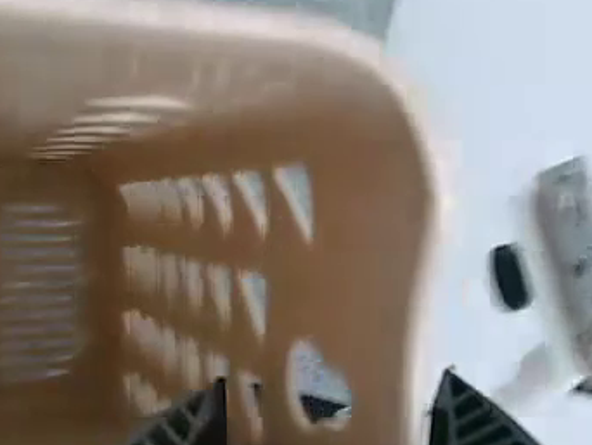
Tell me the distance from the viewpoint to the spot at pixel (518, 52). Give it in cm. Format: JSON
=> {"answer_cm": 60.2}
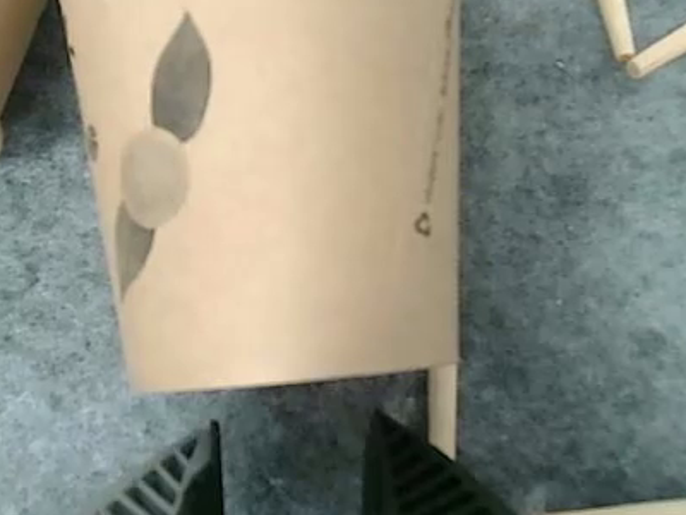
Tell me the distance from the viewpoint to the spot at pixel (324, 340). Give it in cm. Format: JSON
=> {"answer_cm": 8.5}
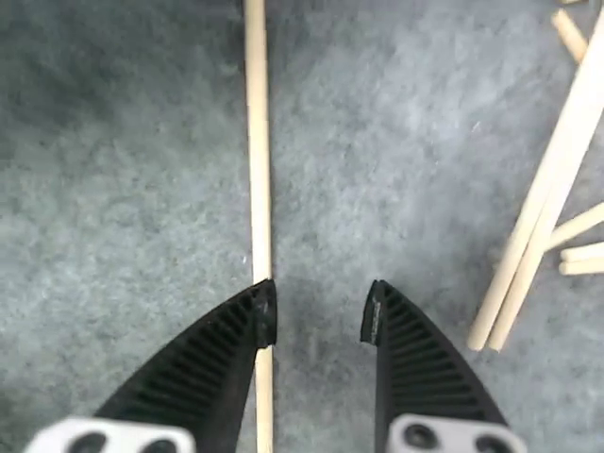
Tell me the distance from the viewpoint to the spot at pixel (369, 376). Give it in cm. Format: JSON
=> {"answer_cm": 15.7}
